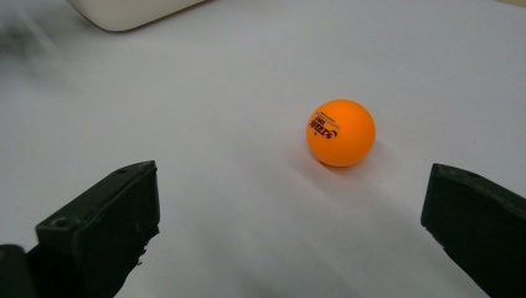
How wide must the gripper open to fit around the ball?
Answer:
approx. 3.8 cm
What's the distance from my viewpoint to the ball?
Answer:
approx. 14.4 cm
